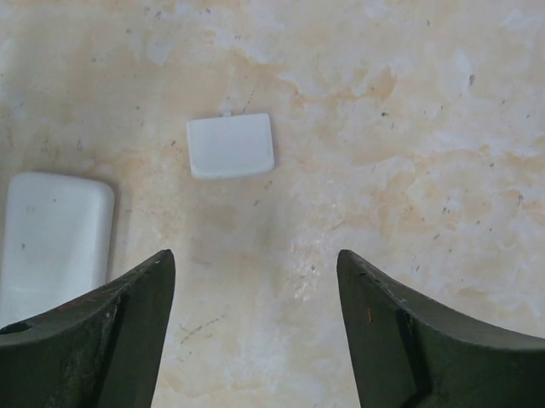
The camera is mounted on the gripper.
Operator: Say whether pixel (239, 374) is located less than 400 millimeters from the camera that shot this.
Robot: yes
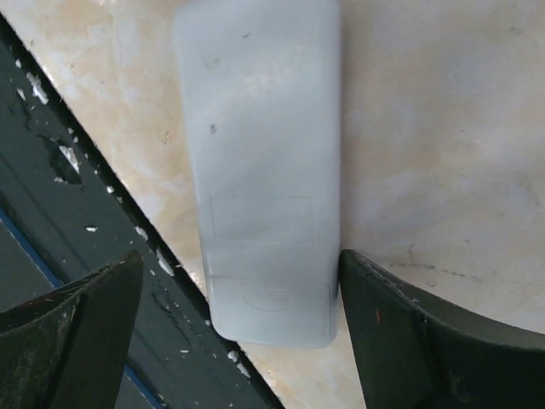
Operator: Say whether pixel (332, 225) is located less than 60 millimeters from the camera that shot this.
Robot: no
